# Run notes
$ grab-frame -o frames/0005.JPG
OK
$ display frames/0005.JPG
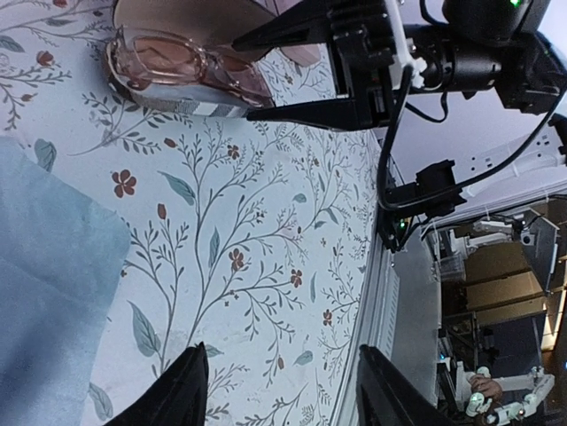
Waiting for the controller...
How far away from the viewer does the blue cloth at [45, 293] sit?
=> 10.6 cm.
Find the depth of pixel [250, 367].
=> 19.4 cm.
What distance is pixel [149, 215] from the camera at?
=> 16.7 cm.
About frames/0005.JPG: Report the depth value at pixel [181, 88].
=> 17.2 cm.
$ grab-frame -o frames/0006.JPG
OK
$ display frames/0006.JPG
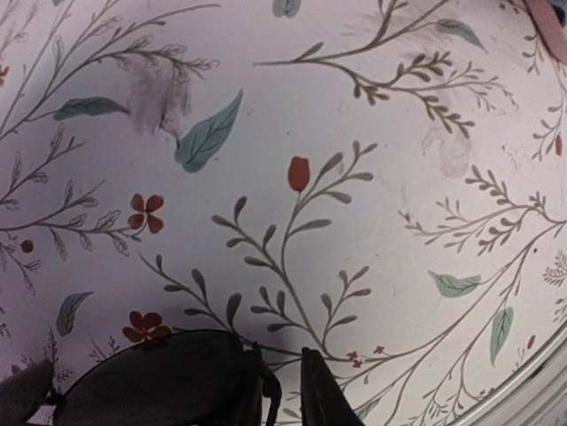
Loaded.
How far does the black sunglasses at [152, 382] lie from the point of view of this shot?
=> 8.9 cm.
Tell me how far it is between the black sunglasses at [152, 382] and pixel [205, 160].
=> 8.1 cm.
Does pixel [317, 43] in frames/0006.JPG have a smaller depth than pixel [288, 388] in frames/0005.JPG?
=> Yep.
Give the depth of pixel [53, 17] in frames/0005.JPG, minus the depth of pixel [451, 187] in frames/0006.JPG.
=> 2.7 cm.
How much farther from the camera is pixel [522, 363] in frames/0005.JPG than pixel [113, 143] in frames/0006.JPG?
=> 231.2 cm.
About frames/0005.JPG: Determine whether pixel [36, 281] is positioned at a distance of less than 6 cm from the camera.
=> Nope.
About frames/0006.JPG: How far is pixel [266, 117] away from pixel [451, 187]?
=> 7.3 cm.
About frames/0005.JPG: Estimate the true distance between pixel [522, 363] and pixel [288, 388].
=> 392.4 cm.
